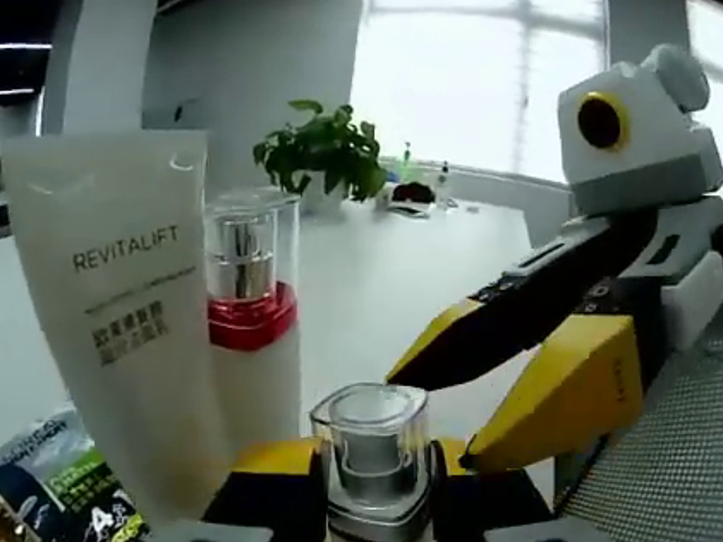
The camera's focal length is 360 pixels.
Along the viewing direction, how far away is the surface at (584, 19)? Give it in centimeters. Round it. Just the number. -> 165
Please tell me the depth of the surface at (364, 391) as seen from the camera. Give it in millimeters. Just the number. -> 100
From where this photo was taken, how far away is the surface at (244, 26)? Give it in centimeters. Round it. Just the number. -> 247
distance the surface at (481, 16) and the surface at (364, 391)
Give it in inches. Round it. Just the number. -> 104
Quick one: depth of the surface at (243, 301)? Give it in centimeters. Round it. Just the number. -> 12
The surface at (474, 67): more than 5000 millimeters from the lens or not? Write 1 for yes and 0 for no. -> 0
